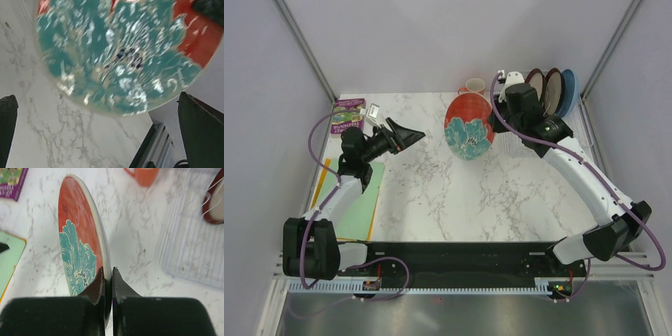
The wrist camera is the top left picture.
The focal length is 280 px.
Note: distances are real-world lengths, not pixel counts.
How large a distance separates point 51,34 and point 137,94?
0.117 meters

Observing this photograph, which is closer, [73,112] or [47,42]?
[47,42]

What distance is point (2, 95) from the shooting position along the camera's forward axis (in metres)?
0.416

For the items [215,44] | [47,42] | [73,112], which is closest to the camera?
[47,42]

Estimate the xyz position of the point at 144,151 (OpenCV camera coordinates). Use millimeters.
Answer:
(86, 179, 766)

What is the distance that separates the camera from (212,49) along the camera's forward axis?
32.8 centimetres

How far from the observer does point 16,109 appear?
14.8cm

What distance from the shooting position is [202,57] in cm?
32.7

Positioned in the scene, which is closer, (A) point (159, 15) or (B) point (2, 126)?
(B) point (2, 126)

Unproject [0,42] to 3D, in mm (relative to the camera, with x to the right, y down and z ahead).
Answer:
(-181, -68, 445)

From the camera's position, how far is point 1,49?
439mm

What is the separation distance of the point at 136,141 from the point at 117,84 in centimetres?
47.4

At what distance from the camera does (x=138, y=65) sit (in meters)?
0.309

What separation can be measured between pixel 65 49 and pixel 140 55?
88 mm

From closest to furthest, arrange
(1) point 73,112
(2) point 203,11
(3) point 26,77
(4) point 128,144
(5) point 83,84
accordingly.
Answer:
(5) point 83,84
(2) point 203,11
(3) point 26,77
(1) point 73,112
(4) point 128,144

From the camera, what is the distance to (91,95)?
0.287 m

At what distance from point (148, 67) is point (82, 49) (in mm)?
82

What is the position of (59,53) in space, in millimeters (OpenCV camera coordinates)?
(-49, -28, 257)

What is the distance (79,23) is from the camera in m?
0.259

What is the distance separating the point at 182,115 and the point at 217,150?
42mm

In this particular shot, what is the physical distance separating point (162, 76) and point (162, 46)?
3.4cm

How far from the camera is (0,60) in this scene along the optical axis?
17.05 inches

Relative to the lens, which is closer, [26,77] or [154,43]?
[154,43]
